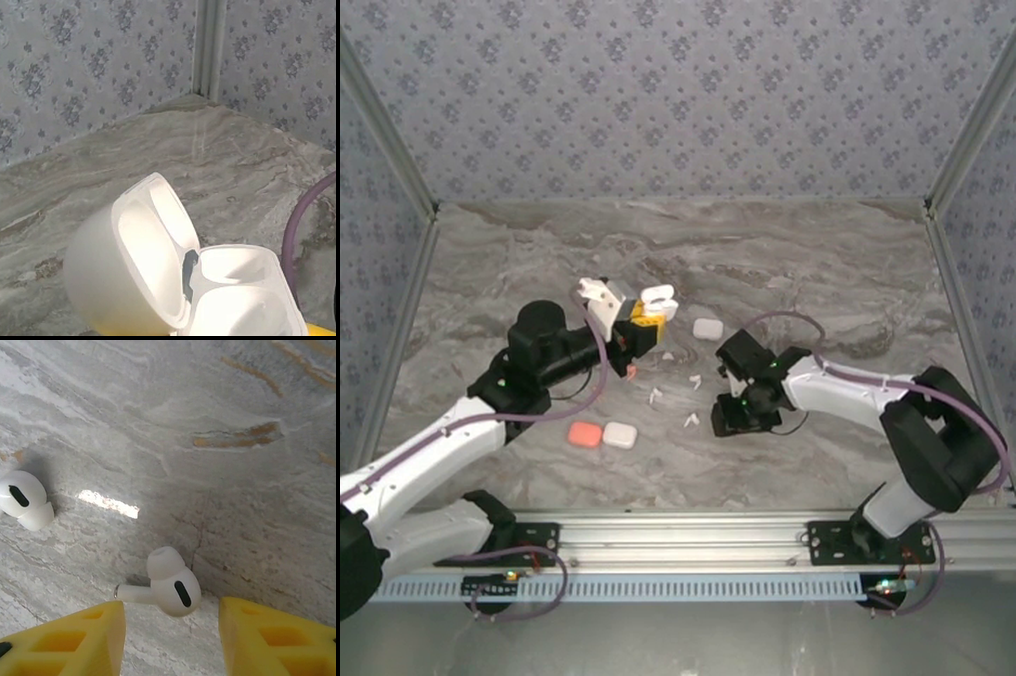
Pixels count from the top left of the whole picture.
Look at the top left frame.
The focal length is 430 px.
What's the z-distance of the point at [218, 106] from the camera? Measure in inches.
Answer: 32.4 in
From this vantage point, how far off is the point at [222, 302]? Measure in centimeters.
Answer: 7.2 cm
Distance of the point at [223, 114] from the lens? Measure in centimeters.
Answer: 79.5 cm
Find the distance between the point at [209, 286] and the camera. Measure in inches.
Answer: 3.0 in
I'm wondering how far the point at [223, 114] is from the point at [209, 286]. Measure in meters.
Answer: 0.735 m
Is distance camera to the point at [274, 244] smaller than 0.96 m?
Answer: Yes
